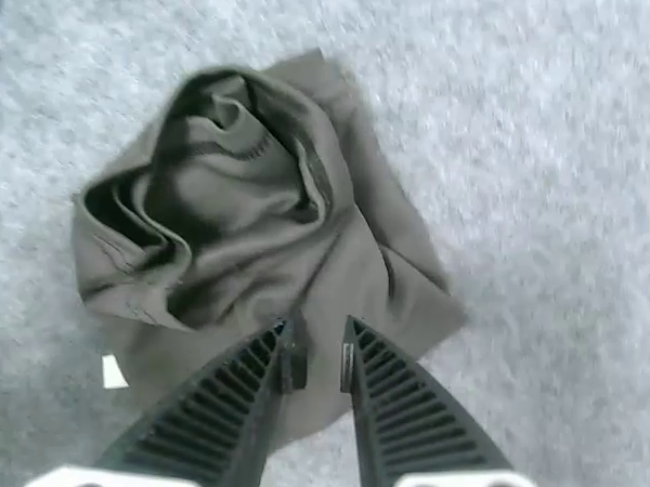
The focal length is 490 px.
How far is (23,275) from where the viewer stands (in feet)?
0.773

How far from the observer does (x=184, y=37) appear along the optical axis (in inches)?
9.43

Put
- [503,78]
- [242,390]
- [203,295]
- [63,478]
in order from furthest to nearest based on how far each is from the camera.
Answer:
1. [503,78]
2. [203,295]
3. [242,390]
4. [63,478]

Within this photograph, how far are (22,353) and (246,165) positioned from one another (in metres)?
0.142

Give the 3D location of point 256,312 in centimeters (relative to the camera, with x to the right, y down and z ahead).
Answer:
(-3.2, 3.2, 22.6)

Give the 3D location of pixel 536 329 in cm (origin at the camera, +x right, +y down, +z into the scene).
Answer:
(11.4, 4.6, 26.0)

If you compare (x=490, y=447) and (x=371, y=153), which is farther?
(x=371, y=153)

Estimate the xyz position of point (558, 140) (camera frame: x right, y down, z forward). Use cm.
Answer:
(12.4, -5.5, 25.8)

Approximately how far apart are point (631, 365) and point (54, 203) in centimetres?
31.0

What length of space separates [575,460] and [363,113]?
0.726 feet

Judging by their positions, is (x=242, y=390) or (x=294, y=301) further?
(x=294, y=301)

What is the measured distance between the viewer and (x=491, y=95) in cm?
25.4

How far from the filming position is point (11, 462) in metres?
0.238

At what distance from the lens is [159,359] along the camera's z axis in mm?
230

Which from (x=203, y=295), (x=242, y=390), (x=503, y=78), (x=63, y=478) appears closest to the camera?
(x=63, y=478)

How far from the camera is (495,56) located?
0.254 metres

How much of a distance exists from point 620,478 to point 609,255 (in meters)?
0.126

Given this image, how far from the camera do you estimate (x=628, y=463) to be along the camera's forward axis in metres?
0.268

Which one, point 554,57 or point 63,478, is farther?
point 554,57

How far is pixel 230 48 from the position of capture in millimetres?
242

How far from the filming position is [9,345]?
0.775 feet

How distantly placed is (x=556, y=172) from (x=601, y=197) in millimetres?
29

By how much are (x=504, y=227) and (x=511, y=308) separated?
44mm
